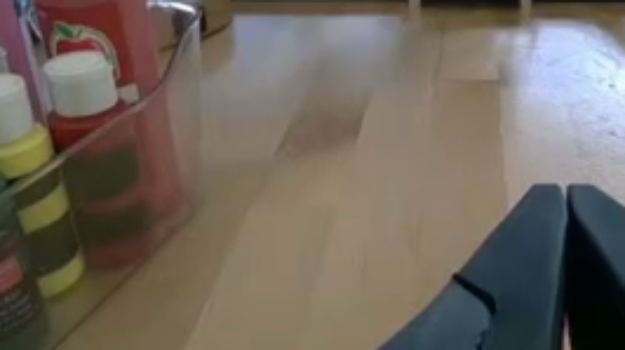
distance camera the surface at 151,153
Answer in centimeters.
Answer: 40.6
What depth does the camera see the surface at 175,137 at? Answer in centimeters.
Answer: 42.9
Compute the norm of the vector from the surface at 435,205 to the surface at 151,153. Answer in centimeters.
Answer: 14.9
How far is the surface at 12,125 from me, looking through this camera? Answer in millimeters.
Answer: 347
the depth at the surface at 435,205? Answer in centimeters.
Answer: 42.1
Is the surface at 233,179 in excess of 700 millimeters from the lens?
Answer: No
